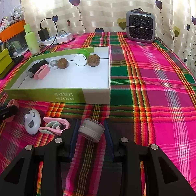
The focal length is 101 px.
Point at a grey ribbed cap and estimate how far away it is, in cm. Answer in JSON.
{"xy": [91, 130], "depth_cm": 10.2}
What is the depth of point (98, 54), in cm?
23.8
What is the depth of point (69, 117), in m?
0.15
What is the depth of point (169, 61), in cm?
21.9
